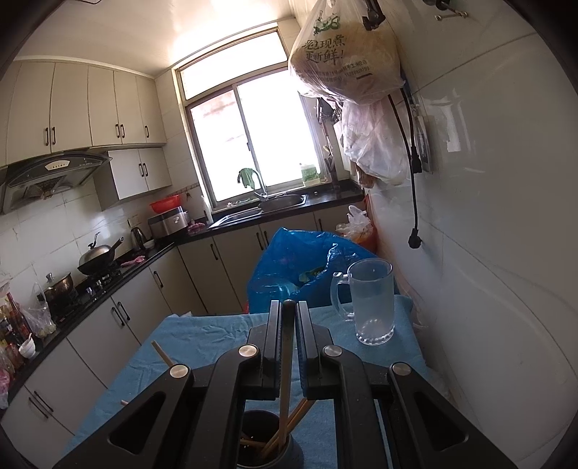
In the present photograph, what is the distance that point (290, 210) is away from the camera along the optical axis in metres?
1.404

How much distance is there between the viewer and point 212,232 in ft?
5.049

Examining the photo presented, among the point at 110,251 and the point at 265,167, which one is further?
the point at 265,167

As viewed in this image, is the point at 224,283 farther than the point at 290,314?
Yes

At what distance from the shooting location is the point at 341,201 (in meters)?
1.327

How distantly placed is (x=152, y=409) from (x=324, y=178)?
6.411 feet

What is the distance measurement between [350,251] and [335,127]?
3.890 ft

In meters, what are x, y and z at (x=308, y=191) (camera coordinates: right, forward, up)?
(0.202, 1.840, 0.499)

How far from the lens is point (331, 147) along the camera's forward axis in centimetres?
157.0

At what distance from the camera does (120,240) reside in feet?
3.679

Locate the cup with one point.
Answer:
[264, 444]

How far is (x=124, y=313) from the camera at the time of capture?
1.011 meters

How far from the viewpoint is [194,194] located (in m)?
2.019

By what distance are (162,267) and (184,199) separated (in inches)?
35.43

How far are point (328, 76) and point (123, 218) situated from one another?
80.78 inches

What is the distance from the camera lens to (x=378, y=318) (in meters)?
0.357

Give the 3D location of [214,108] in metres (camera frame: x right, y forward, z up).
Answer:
(-0.692, 1.775, 1.386)

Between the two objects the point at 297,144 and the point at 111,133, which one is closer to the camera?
the point at 111,133
